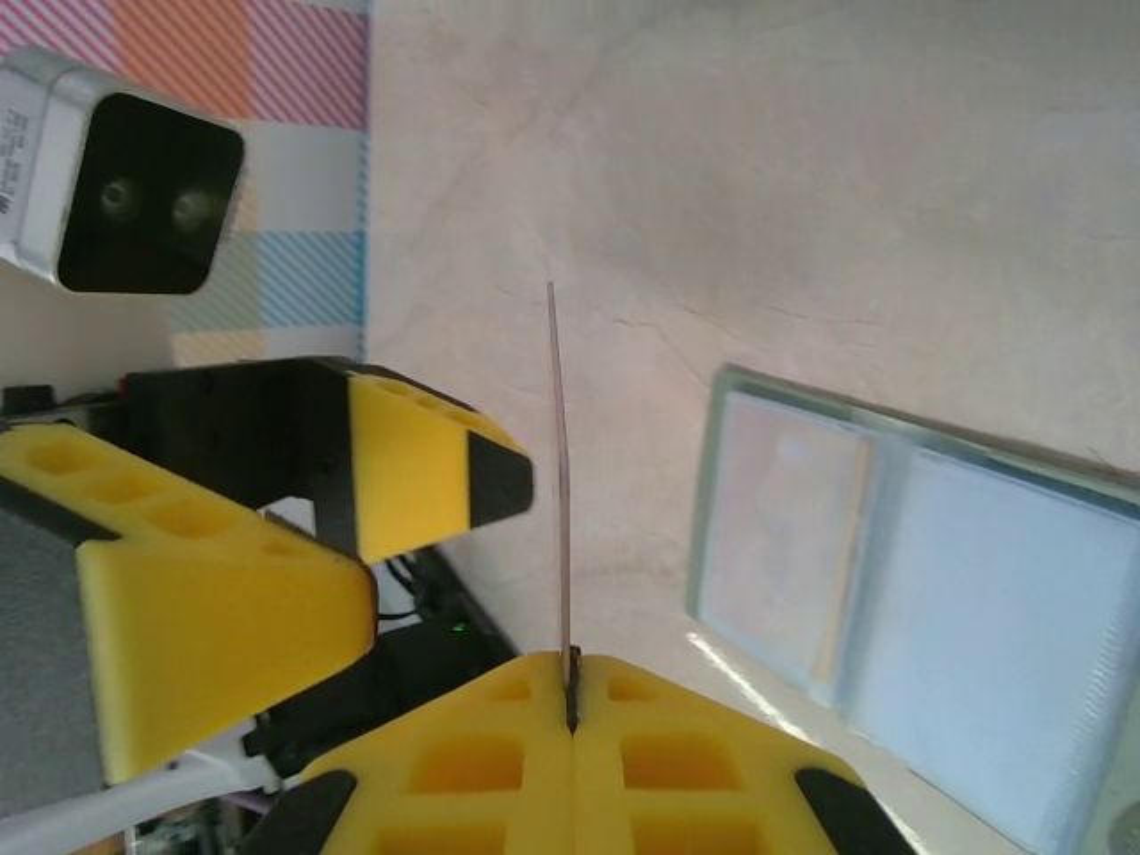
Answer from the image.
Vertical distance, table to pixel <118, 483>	19 cm
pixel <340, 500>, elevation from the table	14 cm
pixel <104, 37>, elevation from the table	17 cm
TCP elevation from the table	15 cm
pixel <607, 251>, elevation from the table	0 cm
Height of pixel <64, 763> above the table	21 cm
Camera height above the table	19 cm
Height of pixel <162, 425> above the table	18 cm
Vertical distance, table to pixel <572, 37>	0 cm
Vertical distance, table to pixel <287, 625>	18 cm
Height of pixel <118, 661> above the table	20 cm
